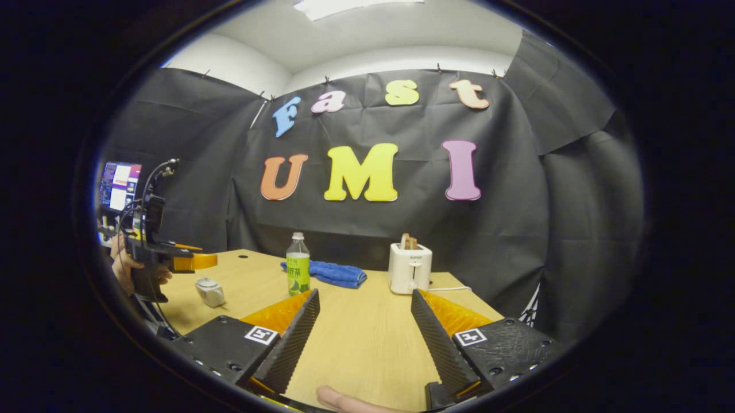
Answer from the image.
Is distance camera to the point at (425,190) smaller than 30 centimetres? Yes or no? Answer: no
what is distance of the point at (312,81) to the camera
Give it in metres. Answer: 1.113 metres
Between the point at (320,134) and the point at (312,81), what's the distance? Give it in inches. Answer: 30.9 inches
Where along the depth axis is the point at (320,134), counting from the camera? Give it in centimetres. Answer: 94.1 centimetres
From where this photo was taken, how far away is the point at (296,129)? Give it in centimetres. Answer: 100.6 centimetres
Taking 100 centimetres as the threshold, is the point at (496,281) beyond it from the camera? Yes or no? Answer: no
